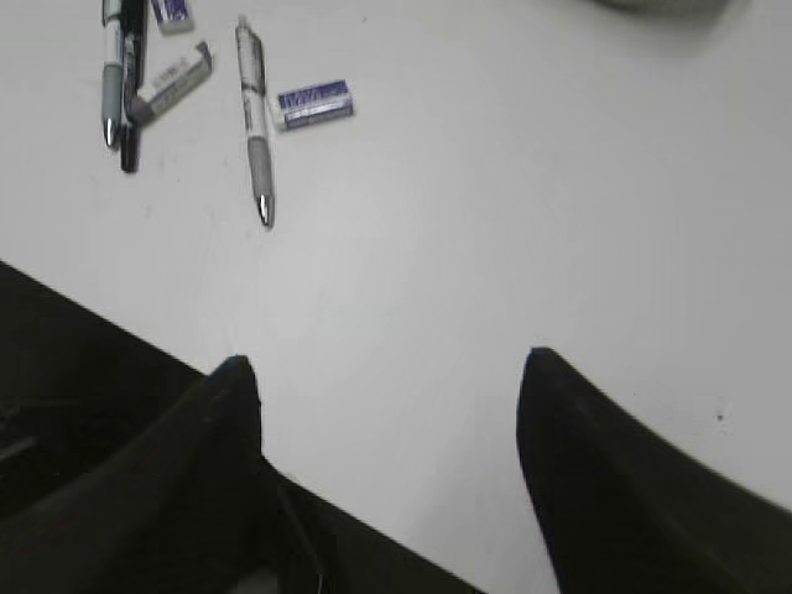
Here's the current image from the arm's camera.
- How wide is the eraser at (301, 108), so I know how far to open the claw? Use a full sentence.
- A gripper closing on the eraser at (301, 108) needs an opening of about 2.2 centimeters.
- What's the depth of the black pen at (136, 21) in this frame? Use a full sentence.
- In this image, the depth of the black pen at (136, 21) is roughly 37.7 centimeters.
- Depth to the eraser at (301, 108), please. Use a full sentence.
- Looking through the camera, the eraser at (301, 108) is about 35.7 centimeters away.
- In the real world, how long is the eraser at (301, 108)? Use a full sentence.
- Physically, the eraser at (301, 108) is about 4.7 centimeters in length.
